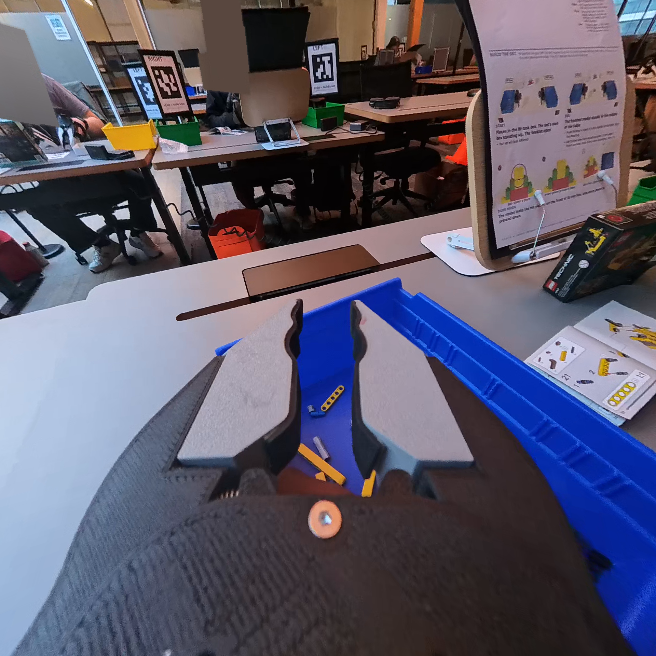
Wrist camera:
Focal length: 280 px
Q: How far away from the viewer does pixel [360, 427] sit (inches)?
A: about 2.8 in
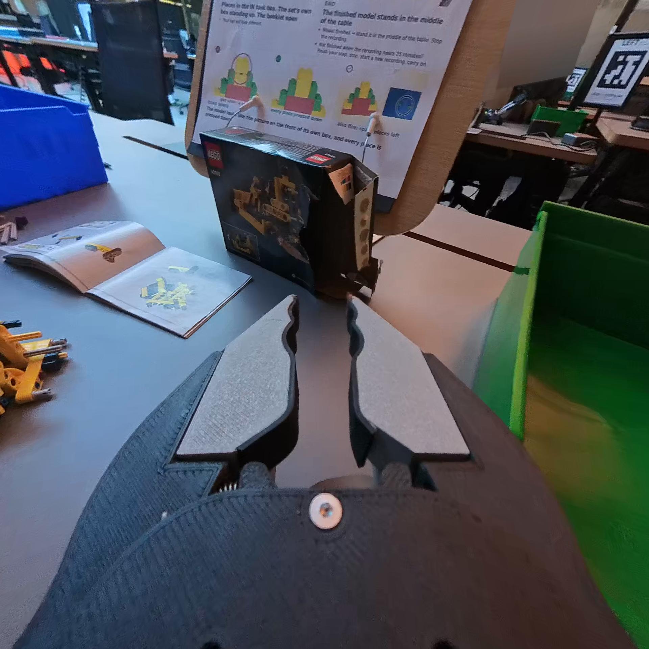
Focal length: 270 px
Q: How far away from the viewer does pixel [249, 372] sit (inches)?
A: about 3.4 in
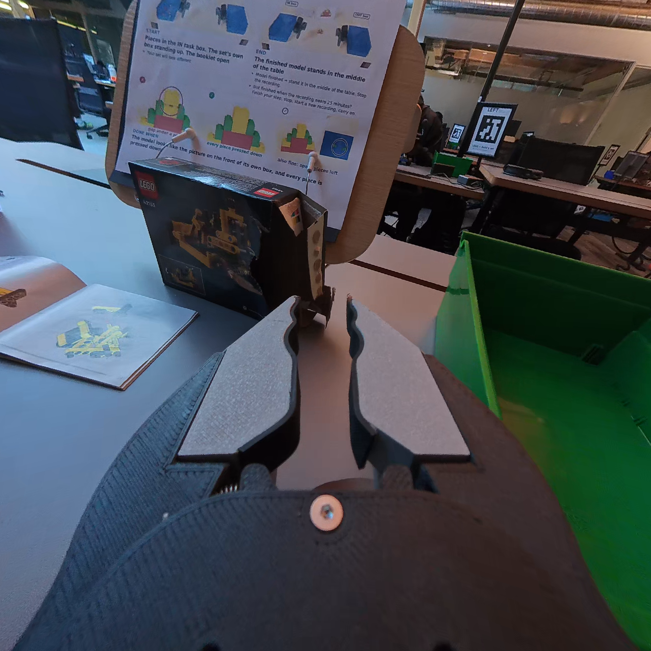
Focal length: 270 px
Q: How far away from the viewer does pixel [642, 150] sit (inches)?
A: about 187.9 in
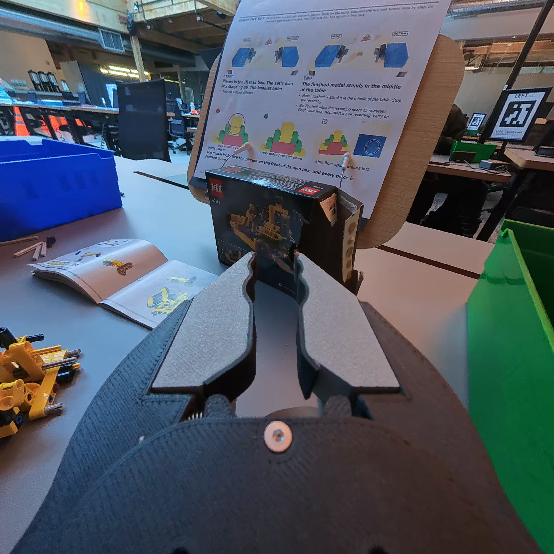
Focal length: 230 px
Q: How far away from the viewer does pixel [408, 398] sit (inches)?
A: about 2.4 in
